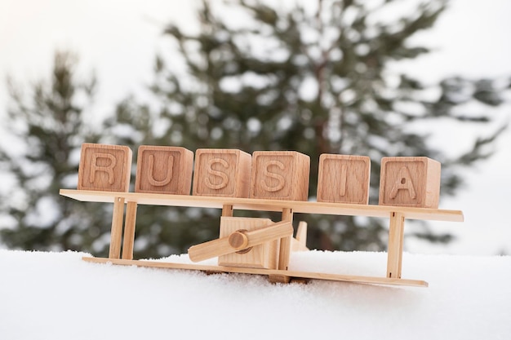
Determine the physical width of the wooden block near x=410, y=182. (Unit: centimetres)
3.7 centimetres

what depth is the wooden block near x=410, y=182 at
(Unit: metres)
0.776 metres

